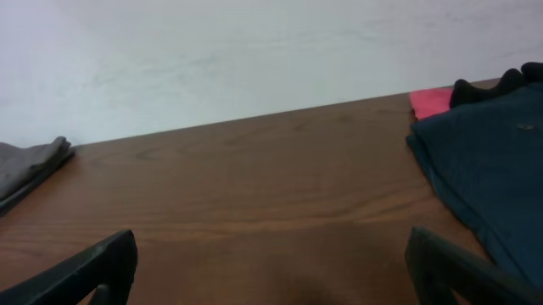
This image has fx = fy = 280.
[INFO] end effector approach offset of the blue cloth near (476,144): 22.8 cm.
[INFO] the blue cloth lateral displacement from the gripper axis: 24.4 cm right.
